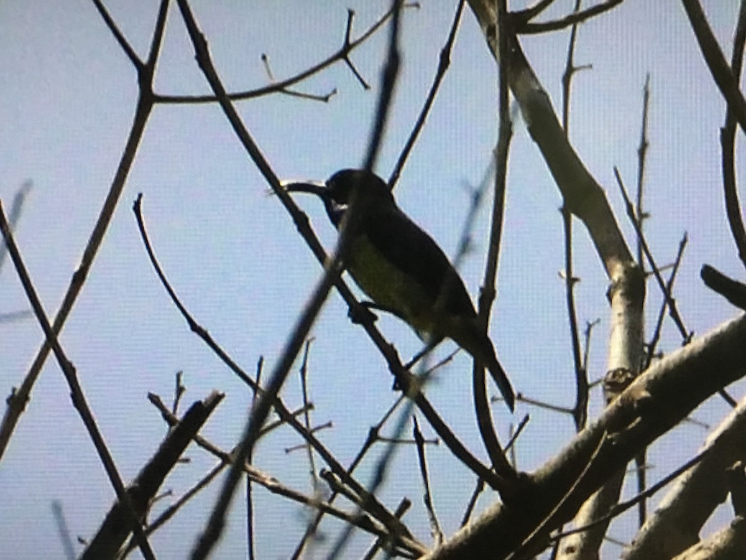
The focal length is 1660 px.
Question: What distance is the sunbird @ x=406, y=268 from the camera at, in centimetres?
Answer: The depth is 56.2 centimetres.

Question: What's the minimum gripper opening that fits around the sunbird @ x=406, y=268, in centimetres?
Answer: 3.1 centimetres or so.

